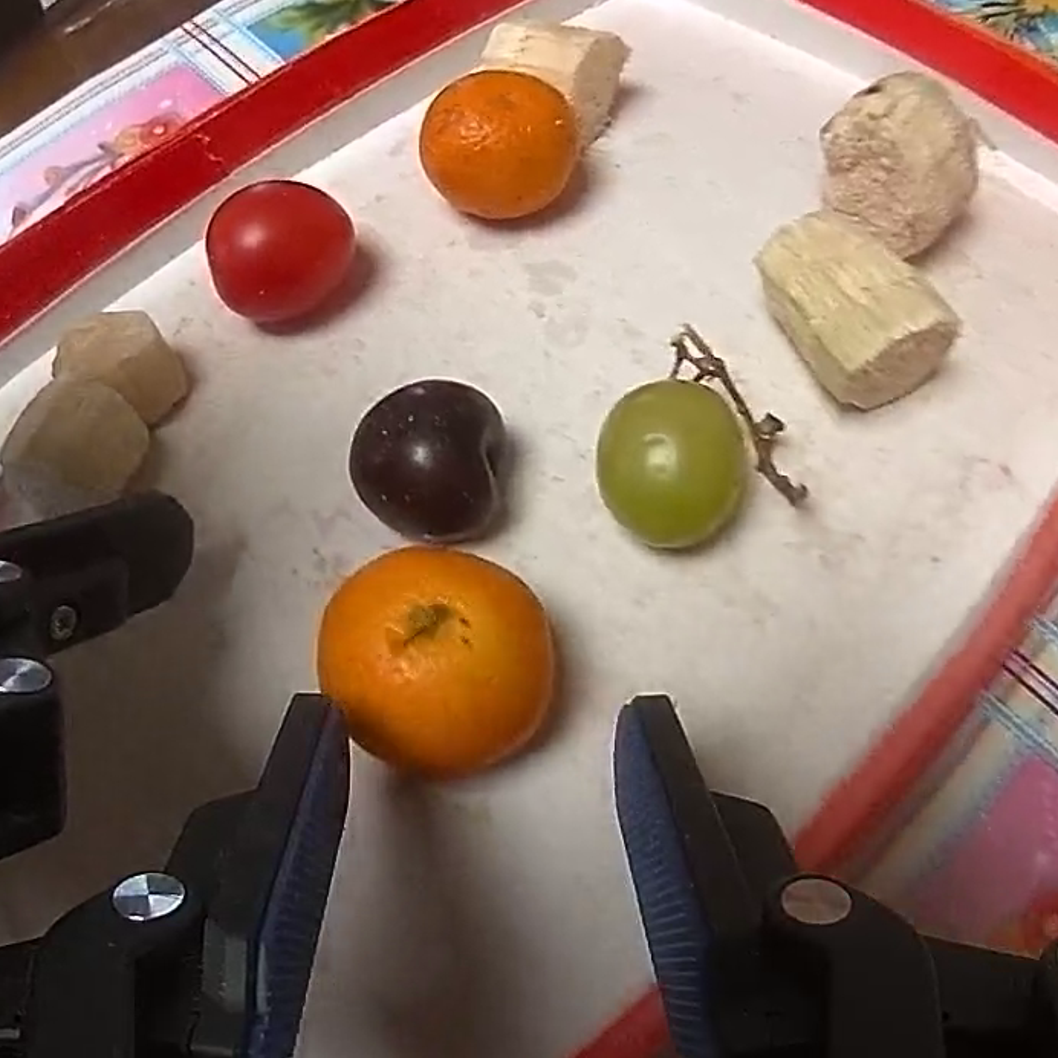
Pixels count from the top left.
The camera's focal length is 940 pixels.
Question: Where the cherry tomato at (277, 245) currently is, that's where the orange at (430, 645) should go; what's the move in the camera's left/right, up/down and forward/back directions?
Answer: Left: 34mm, then up: 69mm, then forward: 59mm.

Question: For grasp planning: is the width of the cherry tomato at (277, 245) less than 60mm?
Answer: Yes.

Question: Is the orange at (430, 645) wider than a width of 77mm?
Answer: No.

